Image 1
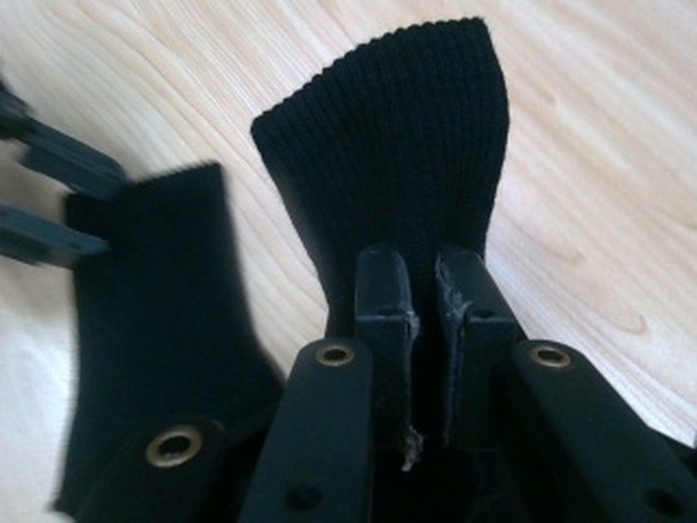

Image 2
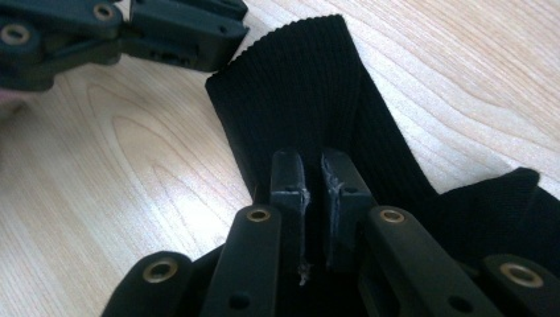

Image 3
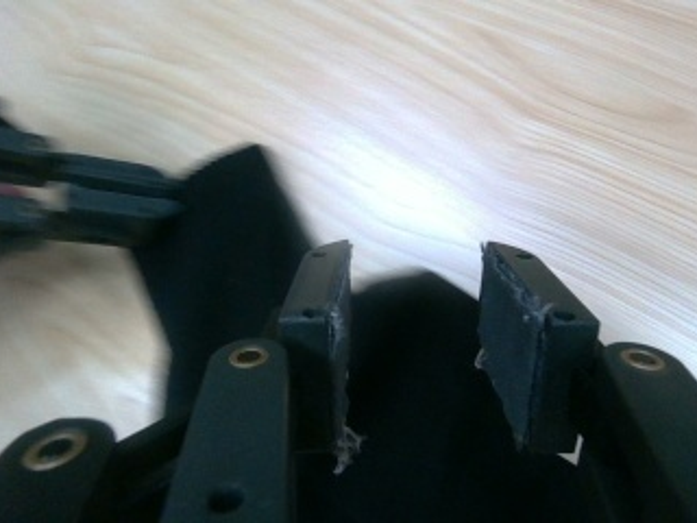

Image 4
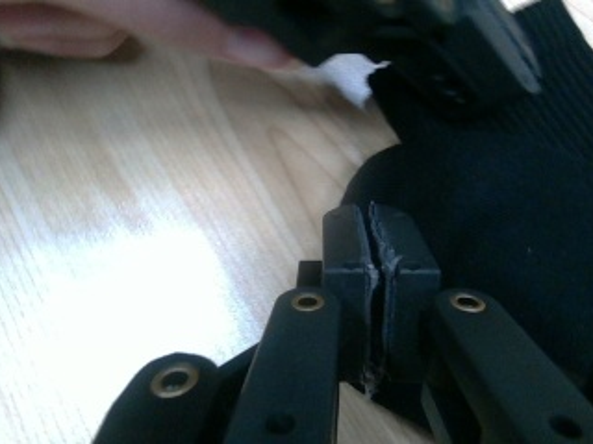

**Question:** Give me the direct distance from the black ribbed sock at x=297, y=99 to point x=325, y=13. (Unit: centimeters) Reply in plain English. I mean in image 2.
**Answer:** About 7.0 centimetres apart.

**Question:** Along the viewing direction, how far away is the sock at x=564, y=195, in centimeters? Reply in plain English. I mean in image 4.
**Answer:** Close to 11.3 centimetres.

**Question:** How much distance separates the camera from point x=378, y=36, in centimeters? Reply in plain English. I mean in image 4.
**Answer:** Estimated at 8.5 centimetres.

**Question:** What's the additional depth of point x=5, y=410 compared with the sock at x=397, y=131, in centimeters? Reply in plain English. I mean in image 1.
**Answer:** 9.1 centimetres behind.

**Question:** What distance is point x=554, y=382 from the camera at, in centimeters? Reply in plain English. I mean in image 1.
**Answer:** About 6.4 centimetres.

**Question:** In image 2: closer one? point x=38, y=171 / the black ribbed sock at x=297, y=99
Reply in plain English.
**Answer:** The black ribbed sock at x=297, y=99 sits closer.

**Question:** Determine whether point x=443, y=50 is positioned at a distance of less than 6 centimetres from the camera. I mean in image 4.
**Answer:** no

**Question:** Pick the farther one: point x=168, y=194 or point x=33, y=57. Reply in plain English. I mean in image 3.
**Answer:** Probably point x=33, y=57.

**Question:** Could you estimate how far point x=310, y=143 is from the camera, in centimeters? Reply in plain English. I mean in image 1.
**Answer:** Somewhere near 10.8 centimetres.

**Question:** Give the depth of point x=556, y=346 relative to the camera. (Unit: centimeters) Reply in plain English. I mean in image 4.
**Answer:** Roughly 8.5 centimetres.

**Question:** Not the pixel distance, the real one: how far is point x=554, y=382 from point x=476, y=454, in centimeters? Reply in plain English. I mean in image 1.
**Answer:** The distance is about 2.9 centimetres.

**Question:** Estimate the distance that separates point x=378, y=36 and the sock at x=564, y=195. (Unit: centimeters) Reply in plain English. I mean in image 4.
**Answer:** Looks like 7.4 centimetres.

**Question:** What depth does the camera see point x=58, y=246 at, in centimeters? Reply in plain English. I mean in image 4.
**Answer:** Roughly 12.0 centimetres from the viewpoint.

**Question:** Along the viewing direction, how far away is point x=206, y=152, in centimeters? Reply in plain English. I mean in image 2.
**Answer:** 14.3 centimetres from the camera.

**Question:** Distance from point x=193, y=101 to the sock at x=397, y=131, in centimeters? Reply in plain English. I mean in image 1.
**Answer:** Somewhere around 18.4 centimetres.

